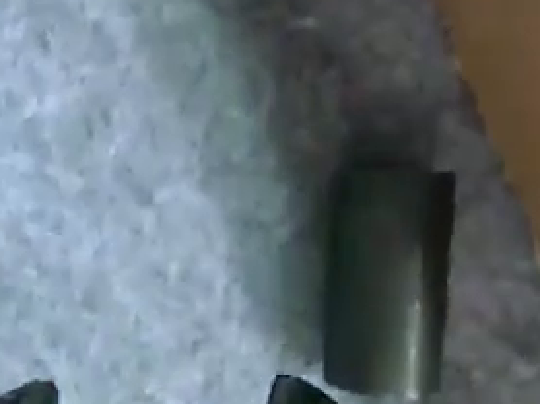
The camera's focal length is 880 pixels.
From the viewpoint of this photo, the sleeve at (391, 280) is 13 cm away.
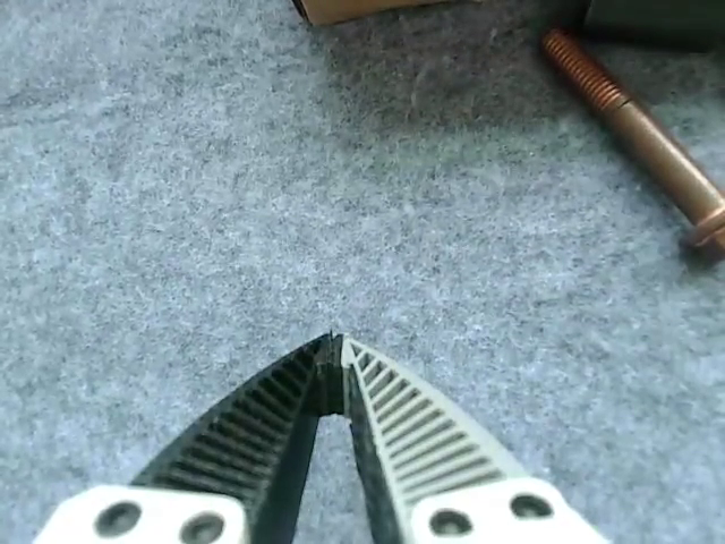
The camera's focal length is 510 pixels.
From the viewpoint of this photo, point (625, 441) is 13 cm away.
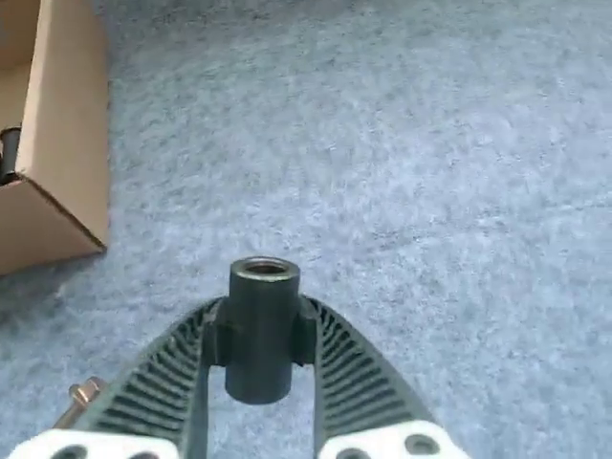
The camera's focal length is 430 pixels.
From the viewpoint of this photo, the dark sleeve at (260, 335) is 11 cm away.
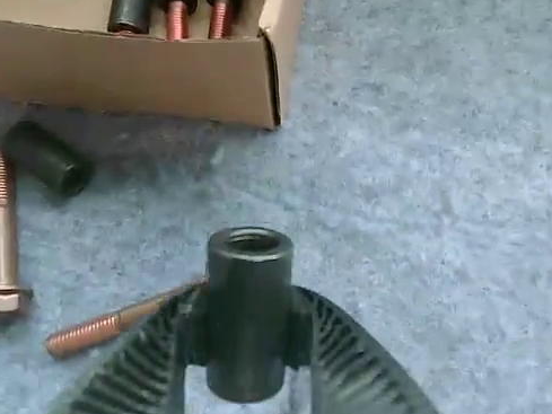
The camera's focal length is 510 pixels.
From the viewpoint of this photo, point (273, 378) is 12 cm away.
